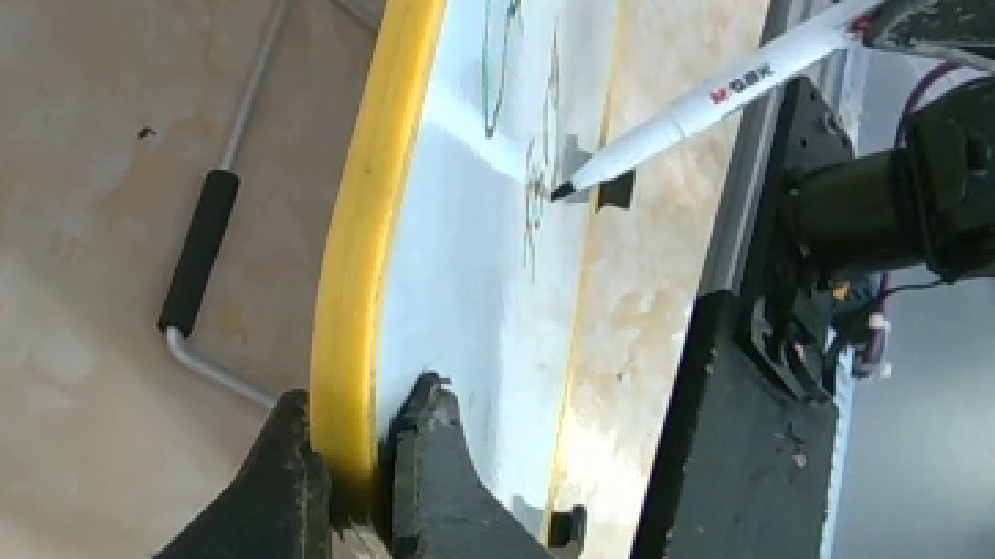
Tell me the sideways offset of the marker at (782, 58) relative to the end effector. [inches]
3.9 inches to the right.
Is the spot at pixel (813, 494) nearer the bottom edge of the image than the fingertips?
Yes.
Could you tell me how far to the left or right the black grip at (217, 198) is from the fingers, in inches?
1.7 inches to the left.
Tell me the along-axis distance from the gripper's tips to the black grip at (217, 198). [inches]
Approximately 5.4 inches.
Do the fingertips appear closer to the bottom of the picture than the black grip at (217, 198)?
Yes.
